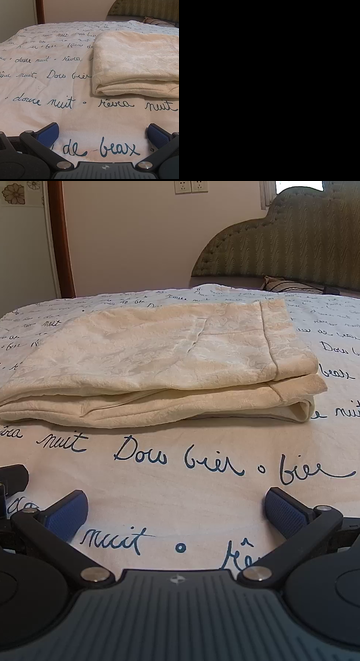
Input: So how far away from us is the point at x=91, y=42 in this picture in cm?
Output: 38cm
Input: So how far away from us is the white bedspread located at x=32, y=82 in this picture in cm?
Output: 23cm
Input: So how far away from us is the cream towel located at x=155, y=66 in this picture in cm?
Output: 19cm
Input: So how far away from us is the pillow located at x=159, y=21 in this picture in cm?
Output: 107cm
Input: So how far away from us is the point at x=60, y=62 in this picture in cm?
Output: 28cm
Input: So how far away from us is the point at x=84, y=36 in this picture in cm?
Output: 43cm
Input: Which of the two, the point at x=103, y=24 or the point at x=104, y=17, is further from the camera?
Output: the point at x=104, y=17
